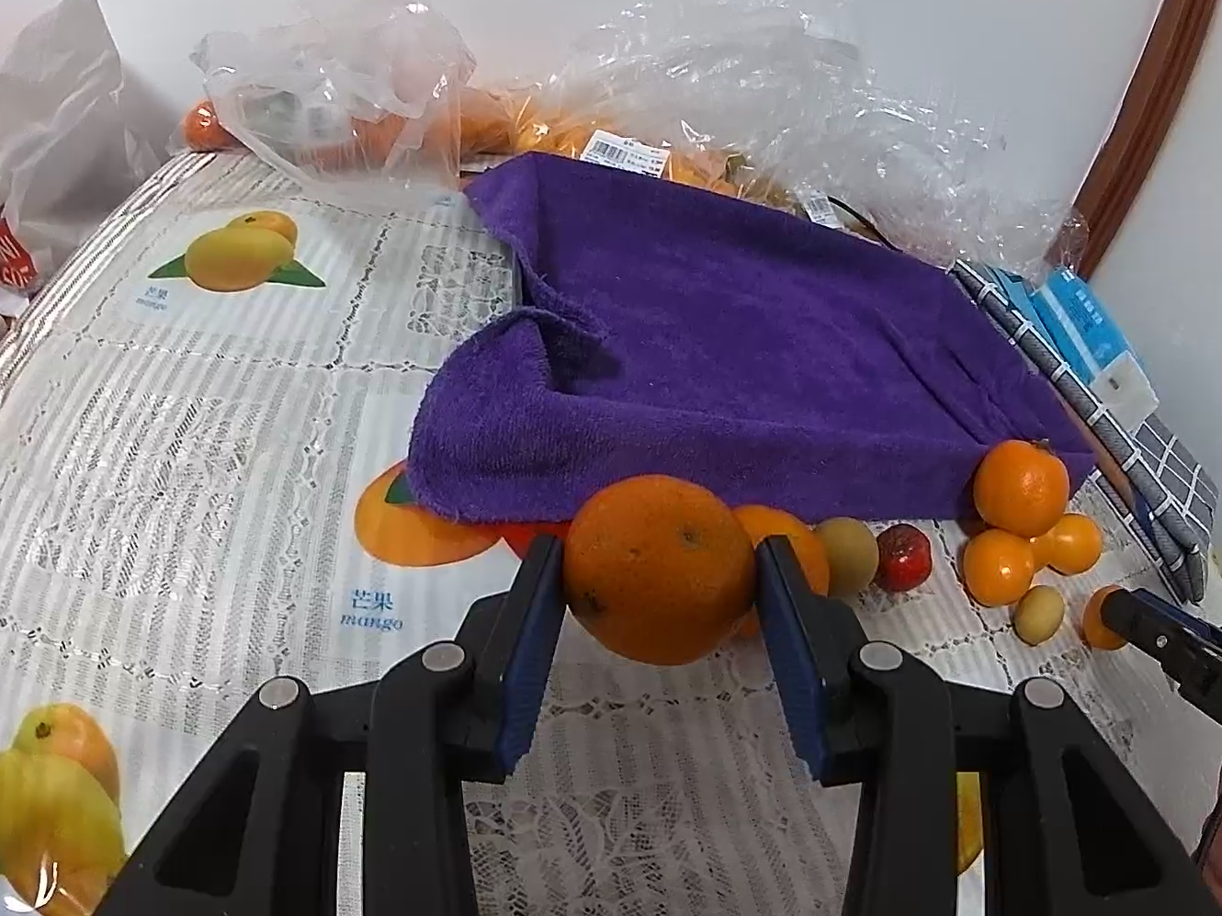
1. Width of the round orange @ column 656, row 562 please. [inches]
1.6 inches
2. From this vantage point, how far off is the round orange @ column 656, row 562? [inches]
4.0 inches
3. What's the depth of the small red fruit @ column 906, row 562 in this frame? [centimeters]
17.9 centimeters
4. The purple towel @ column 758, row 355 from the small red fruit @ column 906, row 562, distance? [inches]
4.9 inches
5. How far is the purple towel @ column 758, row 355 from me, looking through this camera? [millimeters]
268 millimeters
